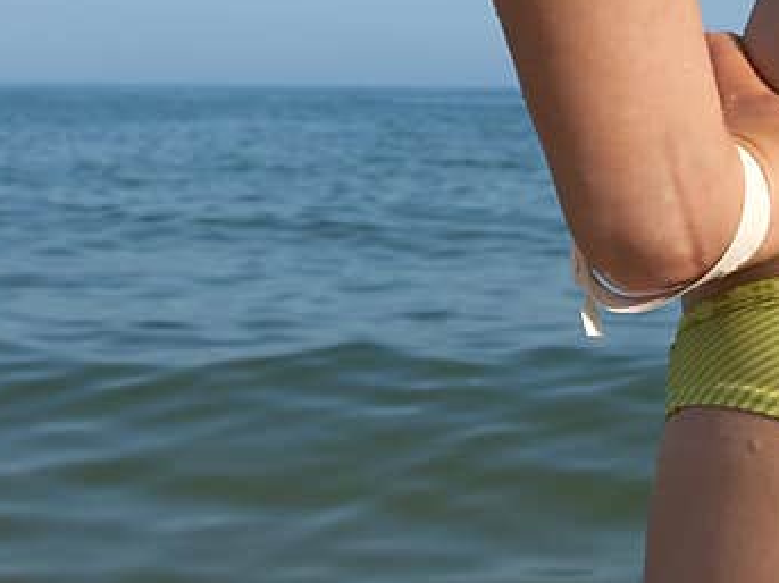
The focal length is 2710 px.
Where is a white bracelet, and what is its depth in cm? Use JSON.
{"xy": [716, 271], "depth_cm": 78.2}
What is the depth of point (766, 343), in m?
0.781
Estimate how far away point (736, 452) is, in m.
0.774
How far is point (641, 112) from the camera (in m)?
0.738
